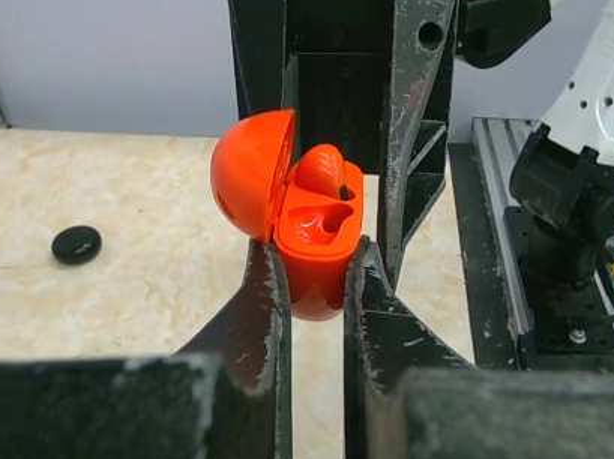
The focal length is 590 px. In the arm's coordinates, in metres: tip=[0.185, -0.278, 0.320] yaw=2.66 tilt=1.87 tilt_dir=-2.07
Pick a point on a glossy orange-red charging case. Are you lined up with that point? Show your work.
Glossy orange-red charging case: pixel (303, 207)
Where the gripper would land if lowered straight down: (323, 254)
Error right in the picture ≈ -0.004 m
Error up in the picture ≈ 0.001 m
Picture right, in the arm's axes = (cos(yaw), sin(yaw)) = (cos(2.66), sin(2.66)) = (-0.886, 0.463)
Picture up, in the arm's axes = (-sin(yaw), cos(yaw)) = (-0.463, -0.886)
Move = error right · picture right + error up · picture up = -0.004 · (-0.886, 0.463) + 0.001 · (-0.463, -0.886) = (0.003, -0.003) m
Target = tip + move = (0.185, -0.278) + (0.003, -0.003) = (0.188, -0.281) m
Distance to move = √(0.003² + (-0.003)²) = 0.004 m
Lined up (within 0.02 m)? 0.004 < 0.02, so yes
